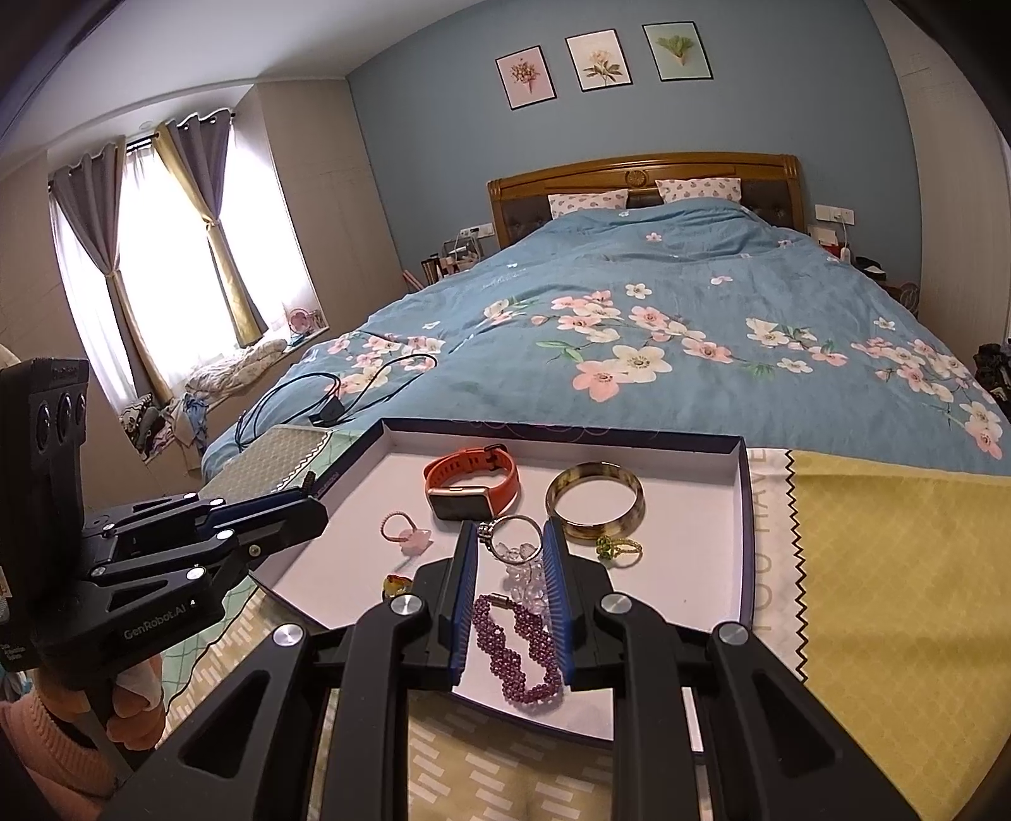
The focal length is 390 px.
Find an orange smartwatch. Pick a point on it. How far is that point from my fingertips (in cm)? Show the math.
Where the fingertips would meet: at (510, 544), depth ≈ 12.9 cm
Orange smartwatch: at (458, 503), depth ≈ 24.8 cm
Ahead = object depth - fingertip depth = 24.8 - 12.9 = 11.9 cm
Right of the fingertips ≈ -3.3 cm
Down from the fingertips ≈ 0.6 cm
Distance = √(ahead² + right² + down²) = √(11.9² + (-3.3)² + 0.6²) = 12.4 cm
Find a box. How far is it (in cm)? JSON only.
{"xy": [693, 574], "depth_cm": 18.2}
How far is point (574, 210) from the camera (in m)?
1.771
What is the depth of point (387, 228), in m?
2.553
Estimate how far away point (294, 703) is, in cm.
4.8
